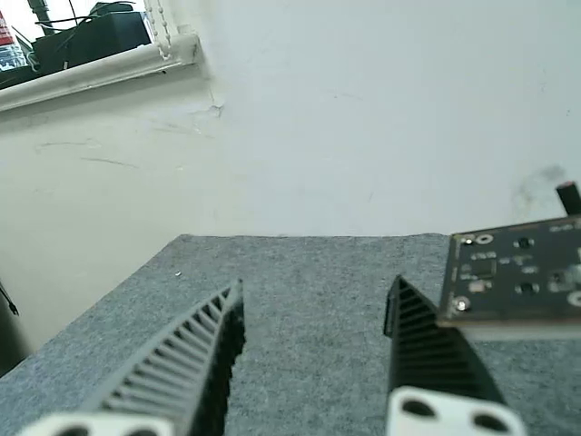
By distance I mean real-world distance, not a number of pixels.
* **range the point at (80,153) to the point at (375,23):** 47 cm
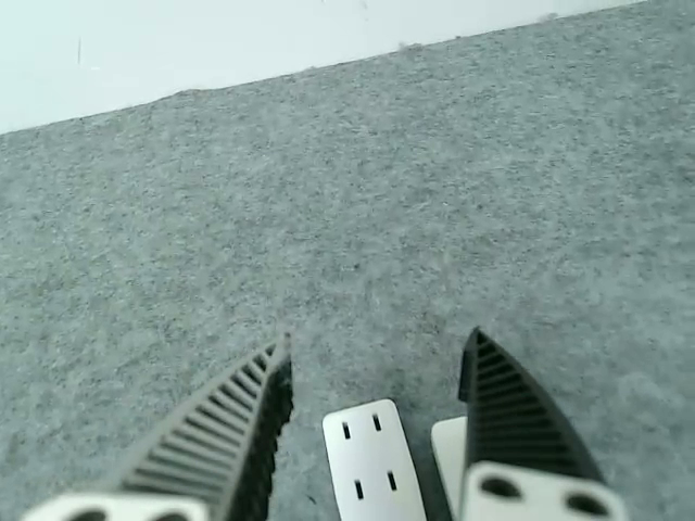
* **range the point at (459,178) to the point at (532,408):** 21 cm
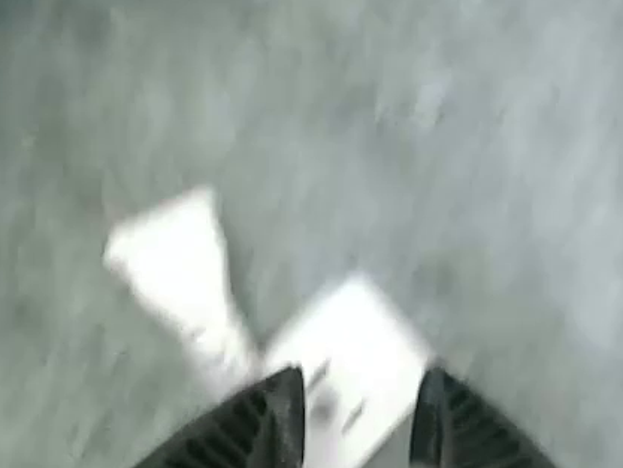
* **range the point at (30,388) to the point at (378,377):** 8 cm
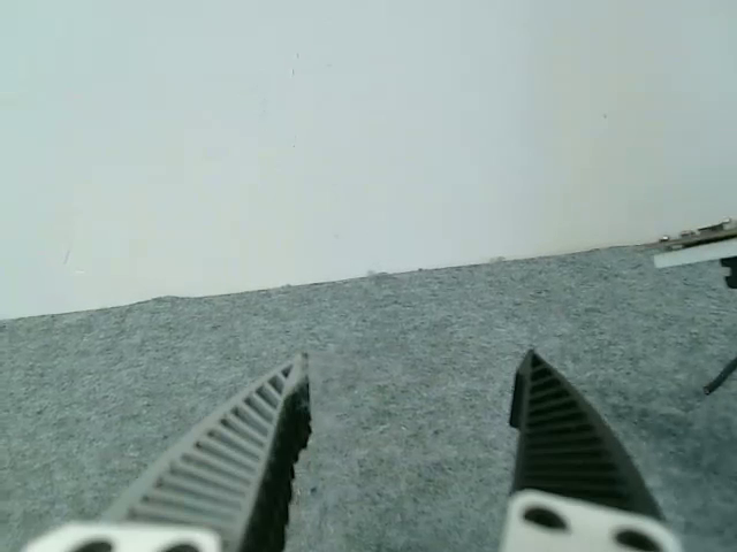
* **range the point at (189,338) to the point at (595,247):** 36 cm
